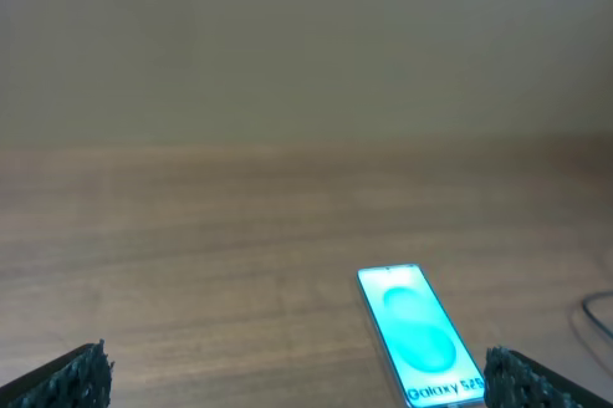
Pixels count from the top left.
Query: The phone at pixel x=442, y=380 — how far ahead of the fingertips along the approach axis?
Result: 6.3 inches.
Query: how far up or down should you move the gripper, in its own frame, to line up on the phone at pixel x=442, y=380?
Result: Down 7.0 inches.
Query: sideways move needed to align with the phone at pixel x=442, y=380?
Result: Right 4.3 inches.
